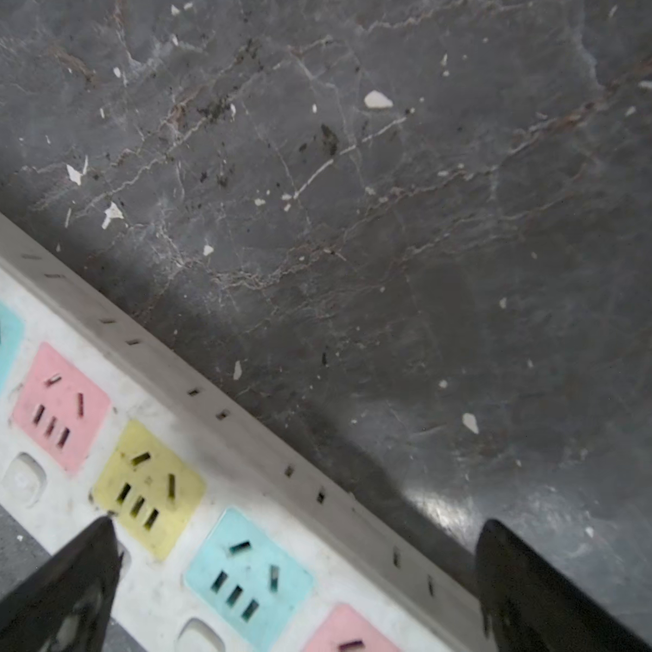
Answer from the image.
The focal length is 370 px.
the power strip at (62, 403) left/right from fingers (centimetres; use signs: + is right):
-8.5
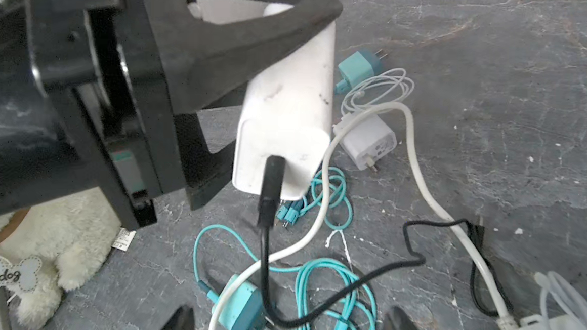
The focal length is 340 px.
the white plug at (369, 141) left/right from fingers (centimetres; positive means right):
+7.9
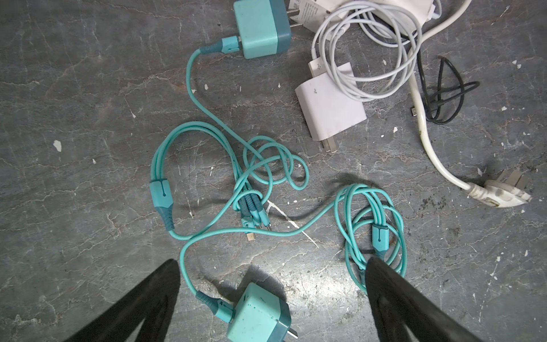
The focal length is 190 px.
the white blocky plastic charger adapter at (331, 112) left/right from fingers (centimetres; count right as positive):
+5.2
